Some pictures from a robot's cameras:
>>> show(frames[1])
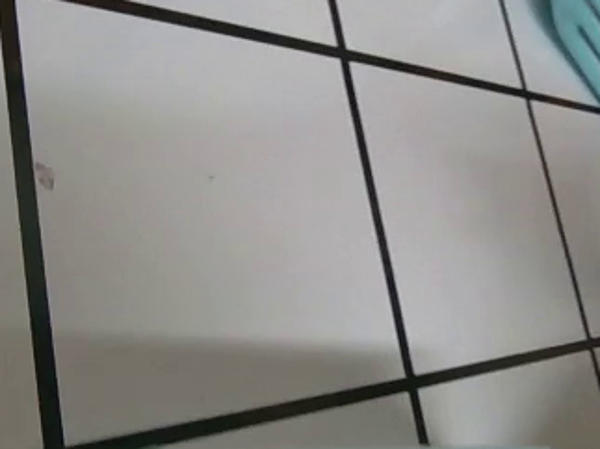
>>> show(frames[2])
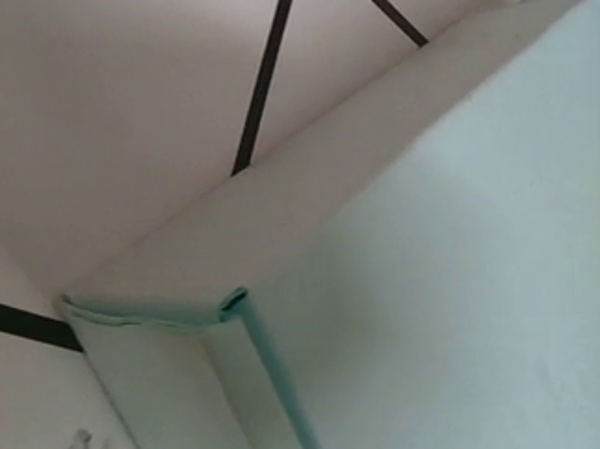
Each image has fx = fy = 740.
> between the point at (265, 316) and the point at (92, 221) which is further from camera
point at (92, 221)
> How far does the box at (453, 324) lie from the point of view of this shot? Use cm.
12.9
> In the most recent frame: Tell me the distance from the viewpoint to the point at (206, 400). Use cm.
10.1
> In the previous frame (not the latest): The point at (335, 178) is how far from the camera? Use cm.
20.6
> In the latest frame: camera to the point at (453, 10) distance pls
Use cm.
21.2
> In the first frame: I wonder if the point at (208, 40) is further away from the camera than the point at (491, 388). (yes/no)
No
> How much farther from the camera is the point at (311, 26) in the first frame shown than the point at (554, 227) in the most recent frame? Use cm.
5.9
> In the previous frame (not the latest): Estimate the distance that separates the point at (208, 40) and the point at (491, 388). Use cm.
13.2
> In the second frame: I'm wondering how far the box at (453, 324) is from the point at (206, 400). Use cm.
4.9
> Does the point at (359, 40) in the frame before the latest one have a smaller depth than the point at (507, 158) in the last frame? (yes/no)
No
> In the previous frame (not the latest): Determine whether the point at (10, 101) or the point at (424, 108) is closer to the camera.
point at (10, 101)
